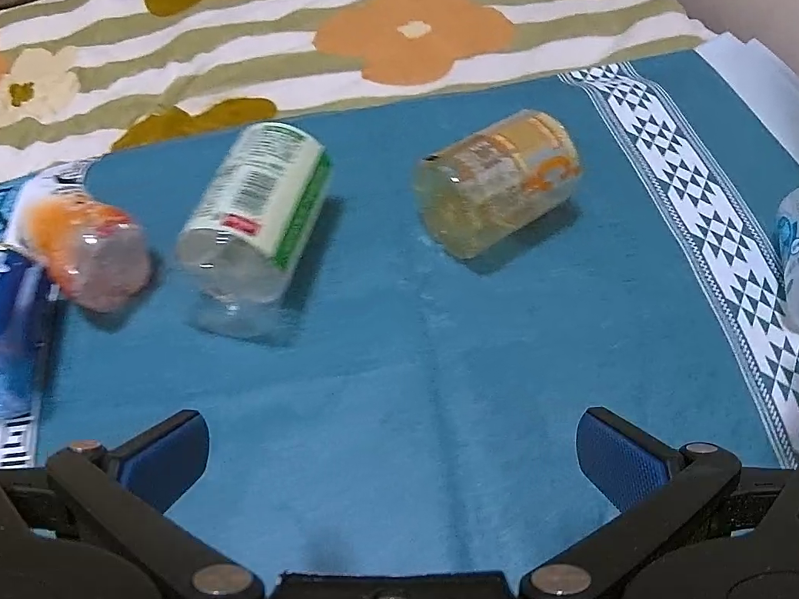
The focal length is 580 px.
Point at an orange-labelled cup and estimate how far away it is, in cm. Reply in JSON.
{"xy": [501, 181], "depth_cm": 28.1}
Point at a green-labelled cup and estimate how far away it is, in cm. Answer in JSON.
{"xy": [258, 220], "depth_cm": 27.0}
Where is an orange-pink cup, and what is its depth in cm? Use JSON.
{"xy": [97, 251], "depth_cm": 27.6}
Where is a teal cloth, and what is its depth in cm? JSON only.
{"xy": [404, 366], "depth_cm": 28.3}
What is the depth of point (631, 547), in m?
0.06
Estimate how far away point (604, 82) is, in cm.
41.9
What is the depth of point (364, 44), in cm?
78.0
